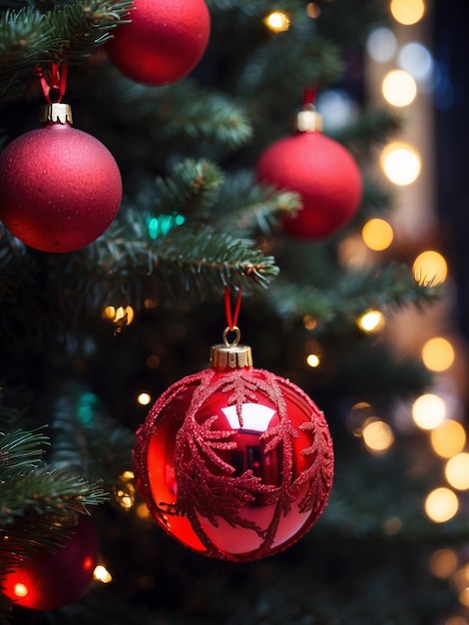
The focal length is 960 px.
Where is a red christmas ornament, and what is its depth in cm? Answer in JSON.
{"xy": [234, 459], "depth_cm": 40.9}
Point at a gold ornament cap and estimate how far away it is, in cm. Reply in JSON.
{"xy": [231, 352], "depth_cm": 43.6}
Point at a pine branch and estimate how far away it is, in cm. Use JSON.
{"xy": [354, 296], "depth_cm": 58.5}
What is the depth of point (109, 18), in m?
0.410
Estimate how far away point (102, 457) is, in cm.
47.2
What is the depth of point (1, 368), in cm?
51.8
